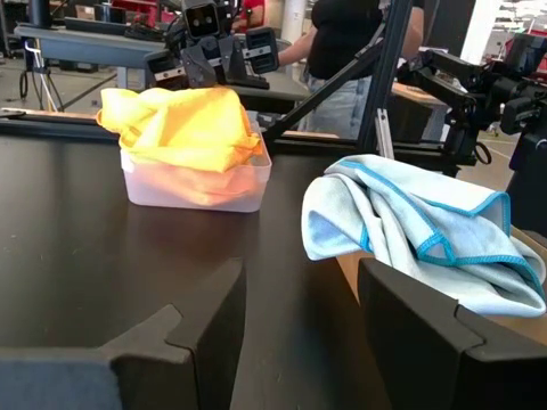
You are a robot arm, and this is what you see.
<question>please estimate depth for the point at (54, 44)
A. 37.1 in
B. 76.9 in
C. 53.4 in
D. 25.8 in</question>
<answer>A</answer>
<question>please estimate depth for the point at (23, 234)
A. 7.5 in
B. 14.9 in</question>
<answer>B</answer>
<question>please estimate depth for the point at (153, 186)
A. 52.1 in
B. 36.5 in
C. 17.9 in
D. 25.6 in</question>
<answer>C</answer>
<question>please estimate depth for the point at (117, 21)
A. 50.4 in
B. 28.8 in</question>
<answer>A</answer>
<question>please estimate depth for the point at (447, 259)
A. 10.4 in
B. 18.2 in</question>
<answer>A</answer>
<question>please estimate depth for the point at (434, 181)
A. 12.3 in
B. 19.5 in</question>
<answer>A</answer>
